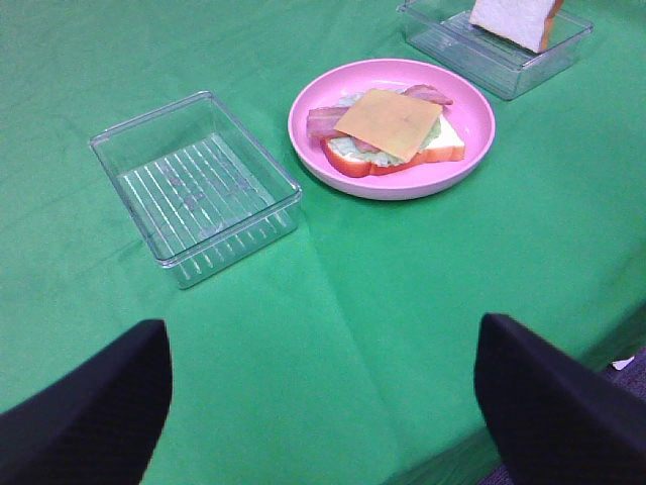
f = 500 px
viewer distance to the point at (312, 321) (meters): 0.402
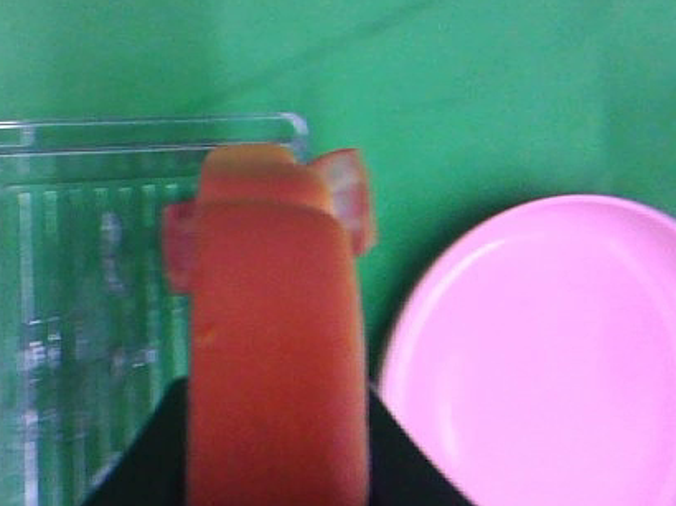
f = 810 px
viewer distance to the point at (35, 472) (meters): 0.339
